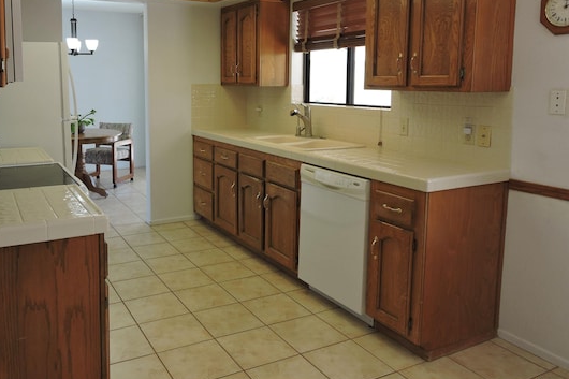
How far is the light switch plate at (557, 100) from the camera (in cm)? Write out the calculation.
Opposite edges: (557, 89), (557, 115)
Real size: about 12.4 cm
Size in pixels = 115 - 89 = 26 px
Focal length: about 490 px
Depth = focal length * real size / size in pixels = 490 * 12.4 / 26 = 233.7 cm
